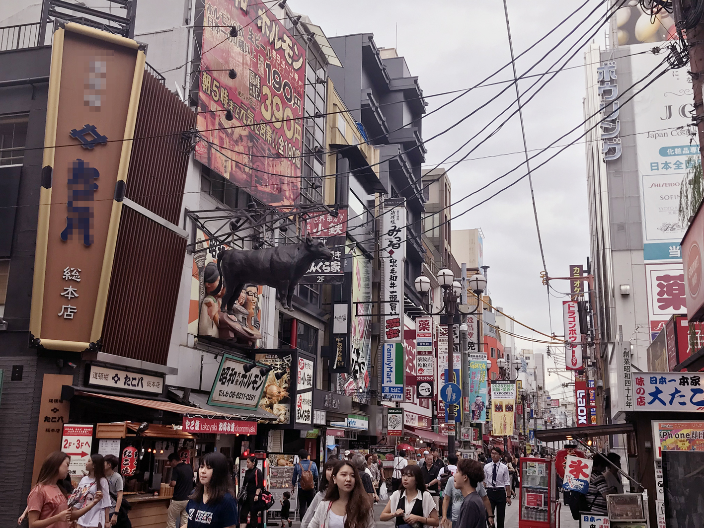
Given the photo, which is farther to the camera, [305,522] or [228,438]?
[228,438]

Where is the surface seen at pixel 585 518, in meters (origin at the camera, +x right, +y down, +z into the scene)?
(4.25, 4.64, 12.53)

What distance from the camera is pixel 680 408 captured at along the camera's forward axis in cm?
1162

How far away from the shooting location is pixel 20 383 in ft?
48.2

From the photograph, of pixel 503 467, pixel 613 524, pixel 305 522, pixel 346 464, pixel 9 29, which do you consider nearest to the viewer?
pixel 346 464

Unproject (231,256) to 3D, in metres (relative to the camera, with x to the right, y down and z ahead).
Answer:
(-3.63, -0.24, 20.69)

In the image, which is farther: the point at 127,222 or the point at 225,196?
the point at 225,196

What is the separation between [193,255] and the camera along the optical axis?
19969 mm

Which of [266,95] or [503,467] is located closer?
[503,467]

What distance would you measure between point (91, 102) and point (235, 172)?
5.89 m

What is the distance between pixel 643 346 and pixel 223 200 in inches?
894

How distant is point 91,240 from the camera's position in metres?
15.6

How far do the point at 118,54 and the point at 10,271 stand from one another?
224 inches

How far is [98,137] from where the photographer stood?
1585 centimetres

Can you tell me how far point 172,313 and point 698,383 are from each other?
12.7m

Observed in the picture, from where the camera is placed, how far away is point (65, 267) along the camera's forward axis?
15242 millimetres

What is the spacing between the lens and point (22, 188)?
15867mm

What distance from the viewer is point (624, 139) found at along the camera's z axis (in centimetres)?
3622

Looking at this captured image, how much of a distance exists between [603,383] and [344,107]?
96.9 feet

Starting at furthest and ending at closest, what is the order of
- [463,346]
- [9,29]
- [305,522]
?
[463,346] > [9,29] > [305,522]

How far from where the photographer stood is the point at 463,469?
7598 millimetres

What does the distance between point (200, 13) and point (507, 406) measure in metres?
48.8

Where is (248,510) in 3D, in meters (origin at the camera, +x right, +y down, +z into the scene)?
(-2.13, 5.05, 14.08)
